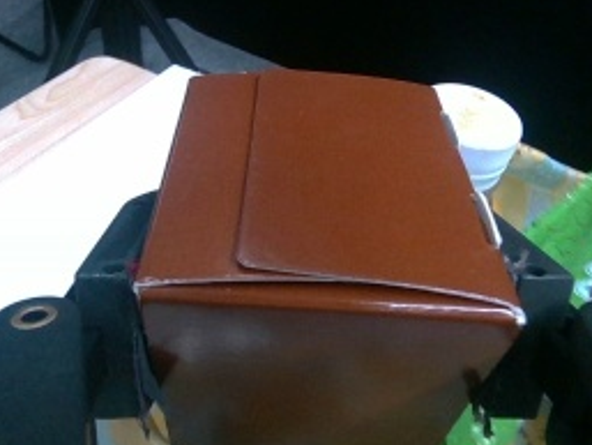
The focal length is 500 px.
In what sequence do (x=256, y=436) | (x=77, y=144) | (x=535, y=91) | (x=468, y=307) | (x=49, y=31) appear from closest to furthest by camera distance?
(x=468, y=307)
(x=256, y=436)
(x=77, y=144)
(x=535, y=91)
(x=49, y=31)

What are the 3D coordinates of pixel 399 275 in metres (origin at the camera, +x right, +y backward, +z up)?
(0.014, -0.071, -0.007)

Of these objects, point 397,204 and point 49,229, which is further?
point 49,229

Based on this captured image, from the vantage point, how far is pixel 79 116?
0.395m

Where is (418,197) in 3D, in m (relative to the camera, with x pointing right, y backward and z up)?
(0.020, -0.083, 0.004)

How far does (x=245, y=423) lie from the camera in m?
0.087

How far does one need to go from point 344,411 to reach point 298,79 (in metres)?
0.068

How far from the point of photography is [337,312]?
0.068 m

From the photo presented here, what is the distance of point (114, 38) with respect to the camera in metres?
1.313

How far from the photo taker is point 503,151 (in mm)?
134

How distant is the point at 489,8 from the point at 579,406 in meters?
1.075

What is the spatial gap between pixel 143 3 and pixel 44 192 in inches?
43.63

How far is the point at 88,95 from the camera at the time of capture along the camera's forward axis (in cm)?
41.4

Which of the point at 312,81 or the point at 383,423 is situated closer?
the point at 383,423

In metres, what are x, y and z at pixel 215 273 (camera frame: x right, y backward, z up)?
(-0.011, -0.068, -0.007)

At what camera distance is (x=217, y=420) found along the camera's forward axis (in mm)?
87

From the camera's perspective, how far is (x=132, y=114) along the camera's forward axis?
378 millimetres

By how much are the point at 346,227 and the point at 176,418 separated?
1.76 inches

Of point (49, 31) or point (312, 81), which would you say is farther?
point (49, 31)

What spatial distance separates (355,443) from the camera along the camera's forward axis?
0.091 meters

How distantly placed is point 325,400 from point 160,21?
1.359 m

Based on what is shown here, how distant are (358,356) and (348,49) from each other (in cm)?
121.5

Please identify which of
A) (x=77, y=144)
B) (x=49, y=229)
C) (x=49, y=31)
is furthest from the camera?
(x=49, y=31)
